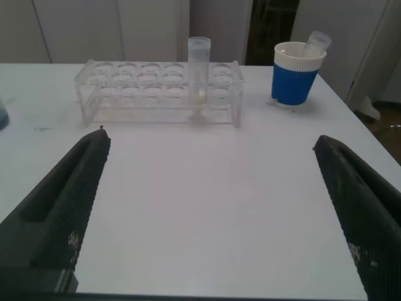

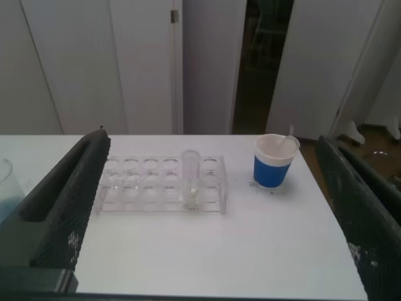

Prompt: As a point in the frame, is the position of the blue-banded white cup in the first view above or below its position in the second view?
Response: Above

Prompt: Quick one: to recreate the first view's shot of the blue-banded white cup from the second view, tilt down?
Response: Yes

